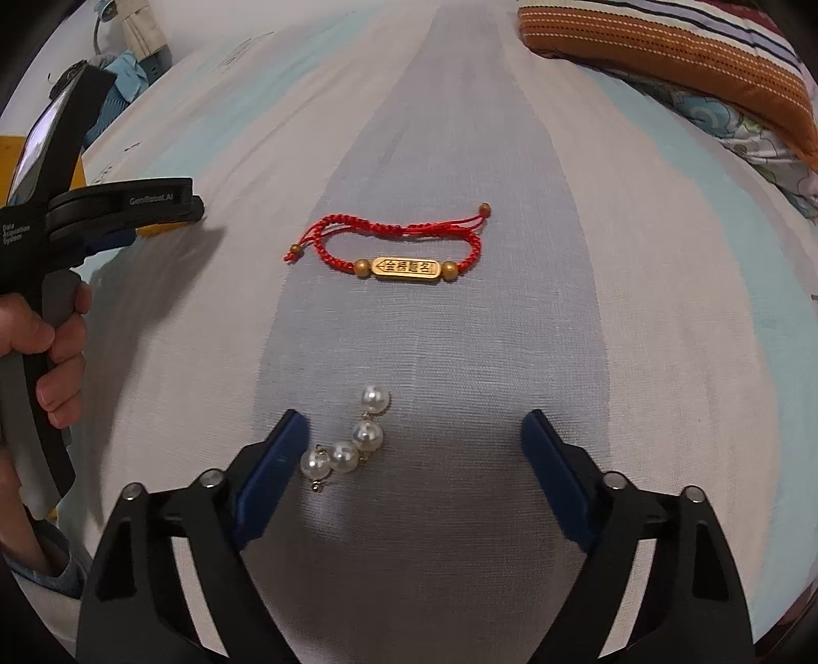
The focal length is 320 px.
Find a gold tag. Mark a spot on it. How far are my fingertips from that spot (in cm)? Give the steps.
Where the fingertips would meet: pixel (419, 419), depth ≈ 12.9 cm
Gold tag: pixel (384, 266), depth ≈ 13.4 cm
Ahead = object depth − fingertip depth = 13.4 − 12.9 = 0.5 cm
Right of the fingertips ≈ -1.5 cm
Down from the fingertips ≈ -6.5 cm
Distance = √(ahead² + right² + down²) = √(0.5² + (-1.5)² + (-6.5)²) = 6.7 cm
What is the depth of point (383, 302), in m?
0.132
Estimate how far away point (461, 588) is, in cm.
8.4
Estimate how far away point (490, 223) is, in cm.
15.2
